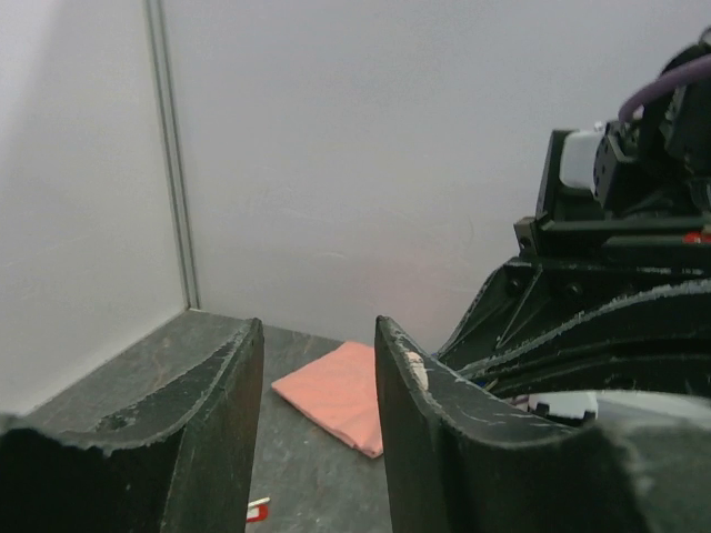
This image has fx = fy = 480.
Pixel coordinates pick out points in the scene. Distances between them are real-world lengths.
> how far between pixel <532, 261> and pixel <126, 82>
Approx. 87.0 centimetres
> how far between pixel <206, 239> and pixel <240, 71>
Approx. 36.1 centimetres
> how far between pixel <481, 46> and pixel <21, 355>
Approx. 86.6 centimetres
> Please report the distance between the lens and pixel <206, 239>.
Approx. 103.8 centimetres
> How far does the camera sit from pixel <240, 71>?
Approx. 87.5 centimetres
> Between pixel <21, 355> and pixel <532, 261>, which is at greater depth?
Pixel <21, 355>
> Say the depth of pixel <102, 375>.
Approx. 82.8 centimetres
